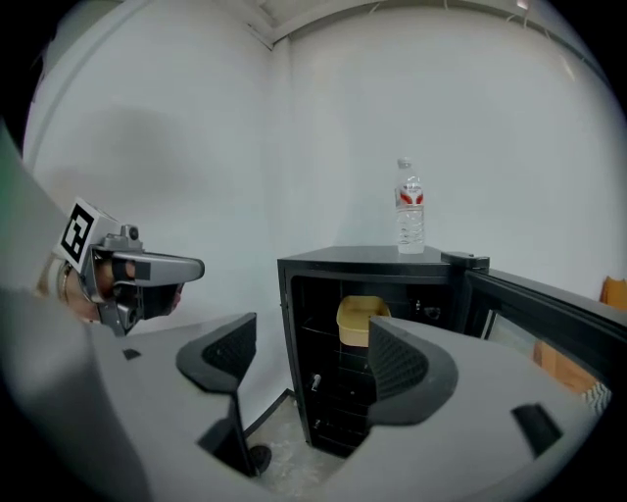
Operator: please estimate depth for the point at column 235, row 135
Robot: approximately 53.6 cm
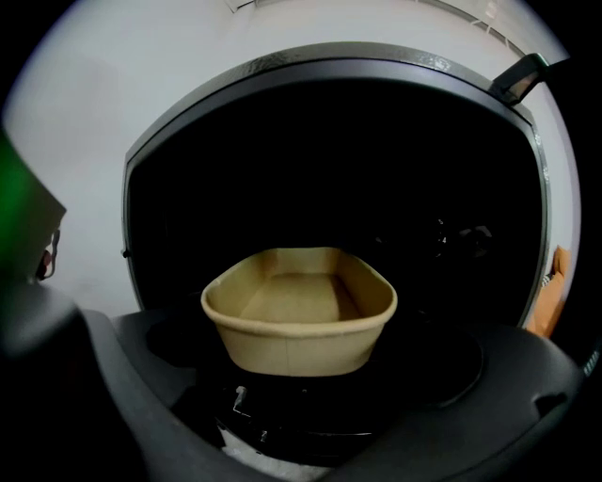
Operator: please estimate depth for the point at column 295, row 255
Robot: approximately 18.6 cm
